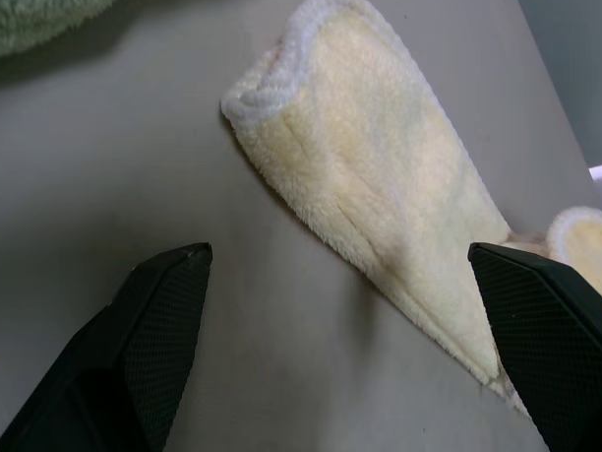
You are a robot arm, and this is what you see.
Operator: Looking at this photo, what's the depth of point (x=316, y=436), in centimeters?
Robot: 11.9
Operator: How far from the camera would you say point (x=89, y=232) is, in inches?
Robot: 3.5
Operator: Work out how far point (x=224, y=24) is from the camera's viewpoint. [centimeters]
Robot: 12.5
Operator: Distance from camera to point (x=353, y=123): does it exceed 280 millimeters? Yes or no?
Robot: no
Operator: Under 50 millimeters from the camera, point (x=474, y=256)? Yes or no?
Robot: no
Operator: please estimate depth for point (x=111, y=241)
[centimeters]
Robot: 9.0
